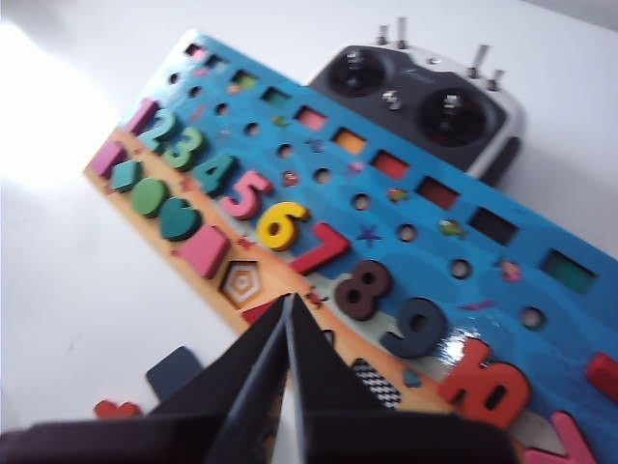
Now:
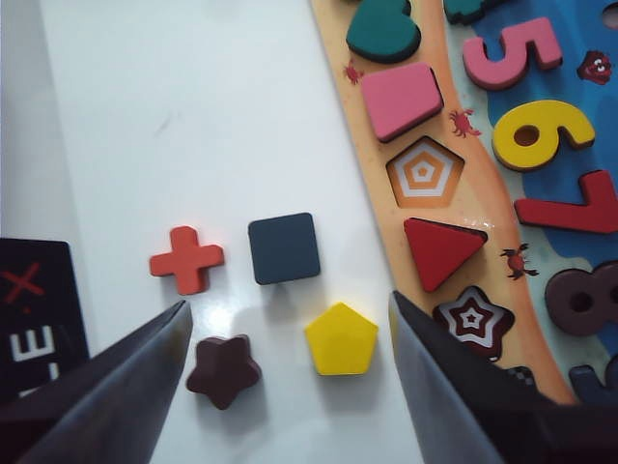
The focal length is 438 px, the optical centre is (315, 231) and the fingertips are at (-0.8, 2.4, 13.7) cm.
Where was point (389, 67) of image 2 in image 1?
[192, 237]
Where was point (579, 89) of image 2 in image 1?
[288, 192]
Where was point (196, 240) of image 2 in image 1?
[113, 405]
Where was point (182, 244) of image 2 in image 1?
[104, 411]
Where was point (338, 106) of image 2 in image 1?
[177, 273]
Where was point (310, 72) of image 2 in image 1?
[152, 265]
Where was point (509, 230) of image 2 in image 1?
[301, 283]
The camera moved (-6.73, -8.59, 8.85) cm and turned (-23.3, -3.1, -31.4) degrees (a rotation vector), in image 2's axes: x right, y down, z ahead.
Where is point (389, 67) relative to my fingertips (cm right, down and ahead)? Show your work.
Match in image 1: (192, 237)
Lens distortion: small
Corrected for the turn = (192, 237) rotated by (23.3, 3.1, 31.4) degrees = (272, -8)
Disparity in x = 272 - 389 = -117 px
Pixels from centre = 272 - 315 = -43 px
Depth = (focal length × move right - pixels from centre × move ahead) / disparity = (438 × (-6.73) - (-43) × 8.85) / (-117) = (-2947.74 - (-380.55)) / (-117) = -2567.19 / (-117) = 21.9 cm
Right of the camera = (x - centre x) × depth / focal length = (389 - 315) × 21.9 / 438 = 3.7 cm
Down from the camera = (y - centre y) × depth / focal length = (67 - 231) × 21.9 / 438 = -8.2 cm
From the fingertips = (right, down, depth) - fingertips = (3.7, -8.2, 21.9) - (-0.8, 2.4, 13.7) = (4.5, -10.6, 8.2) cm
Between the fingers? no
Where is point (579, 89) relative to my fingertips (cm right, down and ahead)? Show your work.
Match in image 1: (288, 192)
Lens distortion: small
Corrected for the turn = (288, 192) rotated by (23.3, 3.1, 31.4) degrees = (389, 1)
Disparity in x = 389 - 579 = -190 px
Pixels from centre = 389 - 315 = 74 px
Depth = (focal length × move right - pixels from centre × move ahead) / disparity = (438 × (-6.73) - 74 × 8.85) / (-190) = (-2947.74 - 654.9) / (-190) = -3602.64 / (-190) = 19.0 cm
Right of the camera = (x - centre x) × depth / focal length = (579 - 315) × 19.0 / 438 = 11.5 cm
Down from the camera = (y - centre y) × depth / focal length = (89 - 231) × 19.0 / 438 = -6.2 cm
From the fingertips = (right, down, depth) - fingertips = (11.5, -6.2, 19.0) - (-0.8, 2.4, 13.7) = (12.3, -8.6, 5.3) cm
Between the fingers? no
